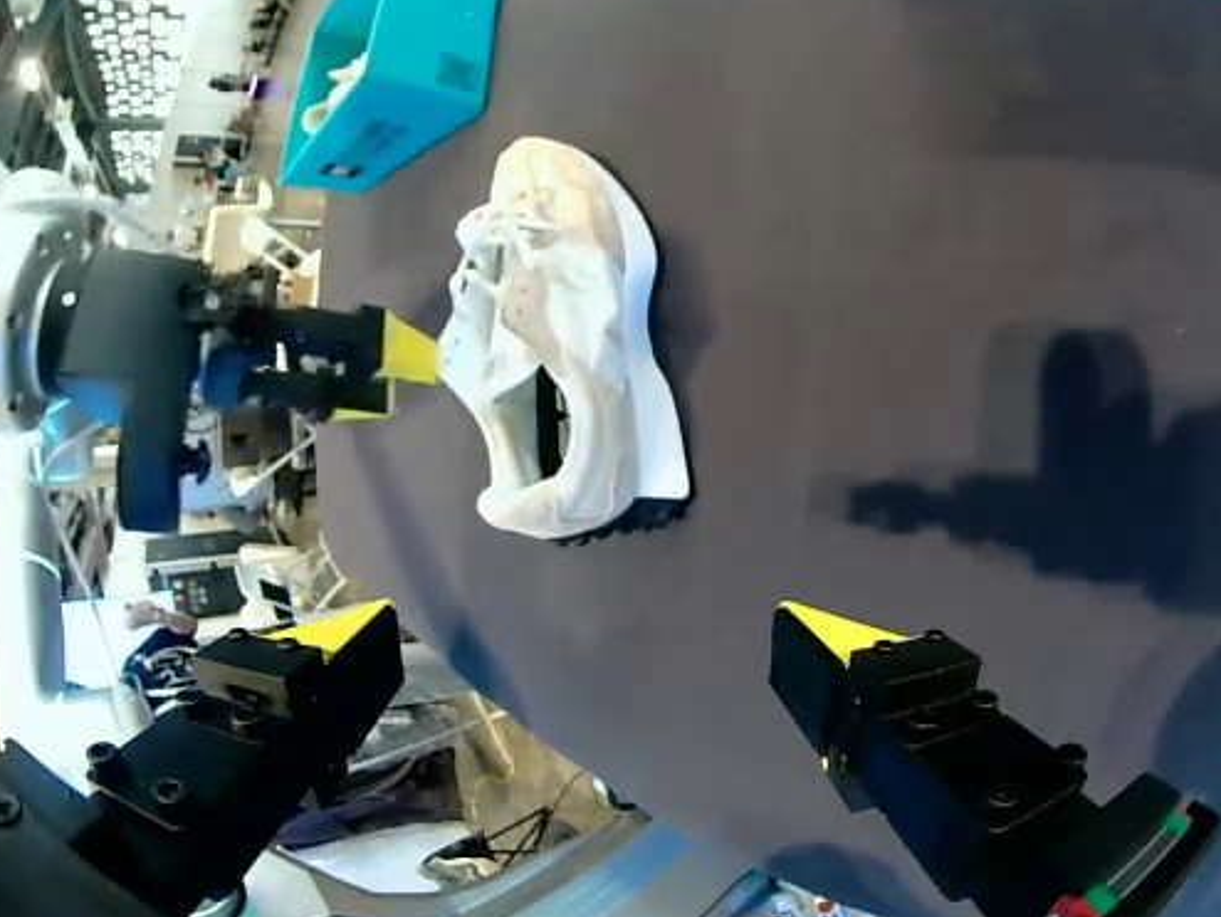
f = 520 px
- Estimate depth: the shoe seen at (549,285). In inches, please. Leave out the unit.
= 11.0
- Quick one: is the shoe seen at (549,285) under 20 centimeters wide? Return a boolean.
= True
